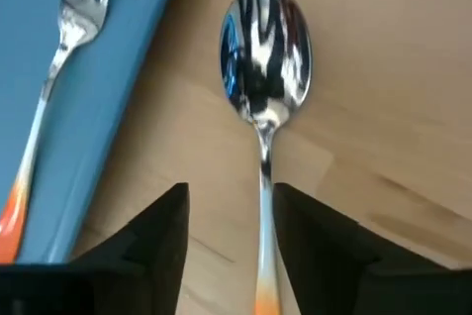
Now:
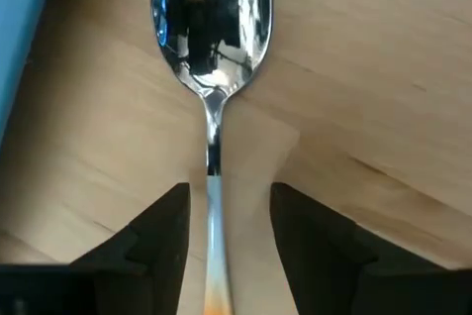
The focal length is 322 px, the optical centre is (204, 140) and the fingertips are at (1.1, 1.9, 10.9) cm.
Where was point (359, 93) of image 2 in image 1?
[384, 125]
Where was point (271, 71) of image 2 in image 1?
[313, 108]
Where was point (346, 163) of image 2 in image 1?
[375, 181]
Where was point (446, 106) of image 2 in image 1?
[456, 134]
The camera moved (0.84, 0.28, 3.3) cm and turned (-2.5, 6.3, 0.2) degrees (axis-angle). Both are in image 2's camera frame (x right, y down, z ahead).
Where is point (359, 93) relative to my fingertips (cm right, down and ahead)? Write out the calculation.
Match in image 1: (384, 125)
Lens distortion: small
Corrected for the turn = (384, 125) rotated by (2.5, -6.3, -0.2) degrees = (340, 111)
Disparity in x = 340 - 359 = -19 px
Pixels from centre = 340 - 204 = 136 px
Depth = (focal length * move right - pixels from centre * move ahead) / disparity = (322 * 0.84 - 136 * 3.3) / (-19) = (270.48 - 448.8) / (-19) = -178.32 / (-19) = 9.4 cm
Right of the camera = (x - centre x) * depth / focal length = (359 - 204) * 9.4 / 322 = 4.5 cm
Down from the camera = (y - centre y) * depth / focal length = (93 - 140) * 9.4 / 322 = -1.4 cm
Offset = (right, down, depth) - fingertips = (4.5, -1.4, 9.4) - (1.1, 1.9, 10.9) = (3.4, -3.3, -1.5) cm
Between the fingers? no
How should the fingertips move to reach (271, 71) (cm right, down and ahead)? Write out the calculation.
Match in image 1: (313, 108)
Lens distortion: small
Corrected for the turn = (313, 108) rotated by (2.5, -6.3, -0.2) degrees = (275, 95)
Disparity in y = 95 - 71 = 24 px
Pixels from centre = 95 - 140 = -45 px
Depth = (focal length * move down - pixels from centre * move ahead) / disparity = (322 * 0.28 - (-45) * 3.3) / 24 = (90.16 - (-148.5)) / 24 = 238.66 / 24 = 9.9 cm
Right of the camera = (x - centre x) * depth / focal length = (271 - 204) * 9.9 / 322 = 2.1 cm
Down from the camera = (y - centre y) * depth / focal length = (71 - 140) * 9.9 / 322 = -2.1 cm
Offset = (right, down, depth) - fingertips = (2.1, -2.1, 9.9) - (1.1, 1.9, 10.9) = (1.0, -4.0, -1.0) cm
Between the fingers? no
